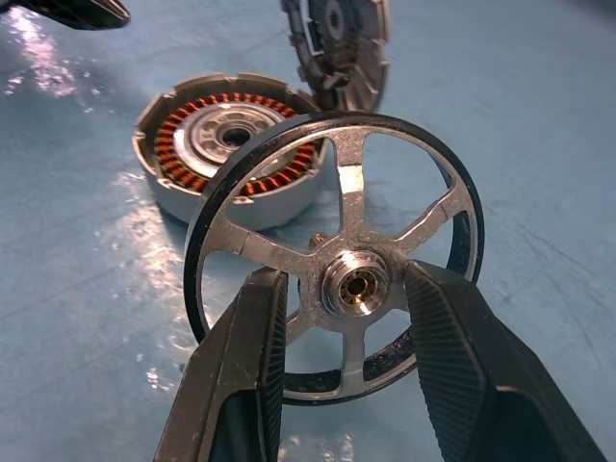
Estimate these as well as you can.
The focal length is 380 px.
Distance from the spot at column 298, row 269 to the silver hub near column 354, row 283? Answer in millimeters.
16 millimetres
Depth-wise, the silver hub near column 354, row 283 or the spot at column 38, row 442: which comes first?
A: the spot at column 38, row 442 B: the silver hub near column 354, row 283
B
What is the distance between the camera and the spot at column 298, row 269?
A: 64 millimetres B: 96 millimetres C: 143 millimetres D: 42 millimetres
B
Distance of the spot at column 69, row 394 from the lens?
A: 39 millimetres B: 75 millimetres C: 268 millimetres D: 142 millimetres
D
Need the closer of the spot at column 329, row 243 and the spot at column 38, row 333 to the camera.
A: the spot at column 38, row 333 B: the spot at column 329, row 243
B
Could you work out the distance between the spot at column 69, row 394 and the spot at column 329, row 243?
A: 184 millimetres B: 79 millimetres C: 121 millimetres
C
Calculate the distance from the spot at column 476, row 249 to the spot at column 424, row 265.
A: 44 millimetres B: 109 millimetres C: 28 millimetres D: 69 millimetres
C
